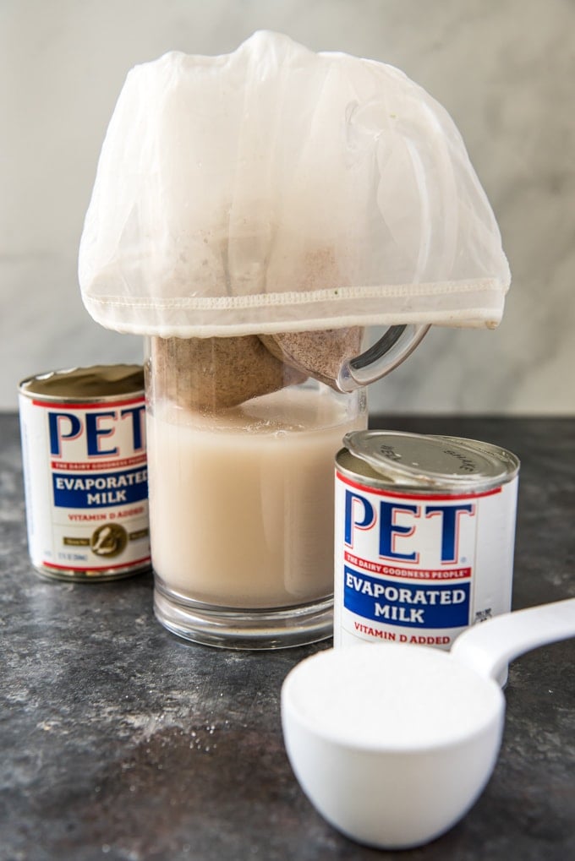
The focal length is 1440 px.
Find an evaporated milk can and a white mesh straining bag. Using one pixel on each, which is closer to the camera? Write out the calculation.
Evaporated milk can: pixel (86, 471), depth ≈ 70.4 cm
White mesh straining bag: pixel (286, 200), depth ≈ 57.4 cm
Compare the depths: 57.4 < 70.4
Closer to the camera: white mesh straining bag
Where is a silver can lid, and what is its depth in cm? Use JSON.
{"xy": [433, 460], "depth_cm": 59.5}
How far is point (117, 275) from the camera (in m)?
0.603
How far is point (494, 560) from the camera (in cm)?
58.1
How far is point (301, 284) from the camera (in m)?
0.579
